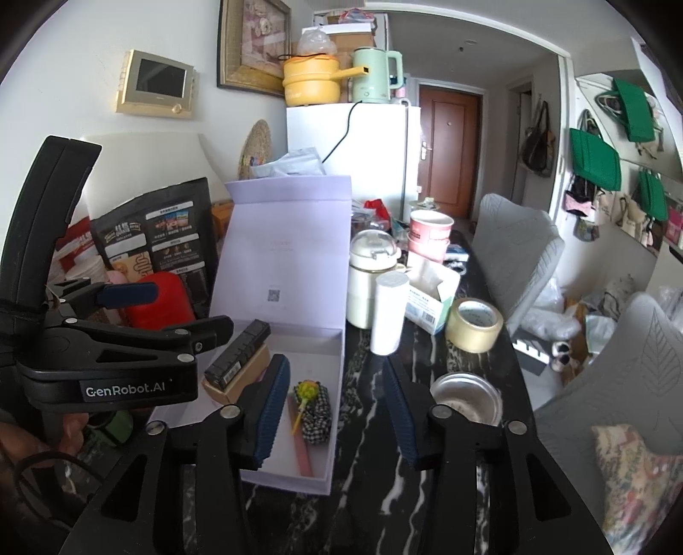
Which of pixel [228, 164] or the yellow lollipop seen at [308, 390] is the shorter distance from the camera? I'd say the yellow lollipop seen at [308, 390].
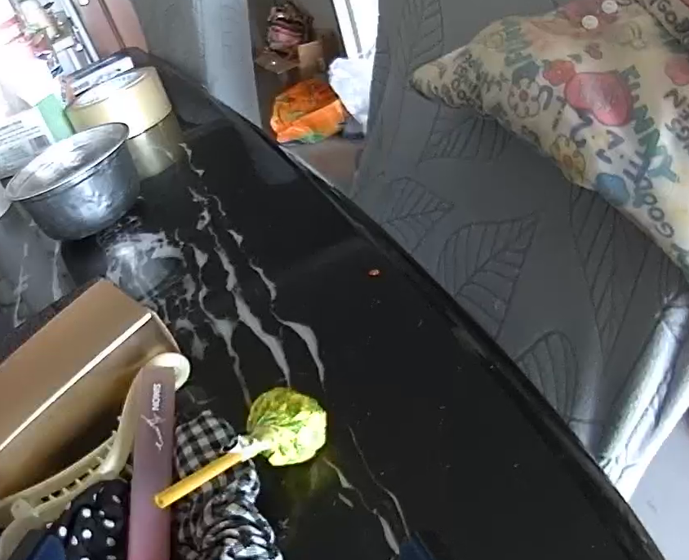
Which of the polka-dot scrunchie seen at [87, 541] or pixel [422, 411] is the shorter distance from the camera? I'd say the polka-dot scrunchie seen at [87, 541].
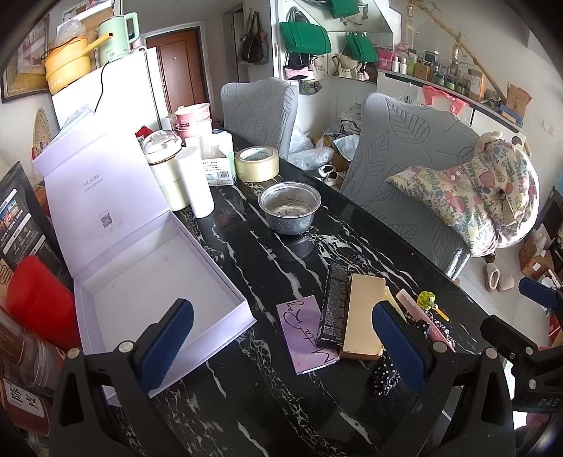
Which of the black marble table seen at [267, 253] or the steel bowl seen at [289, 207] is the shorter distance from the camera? I'd say the black marble table.
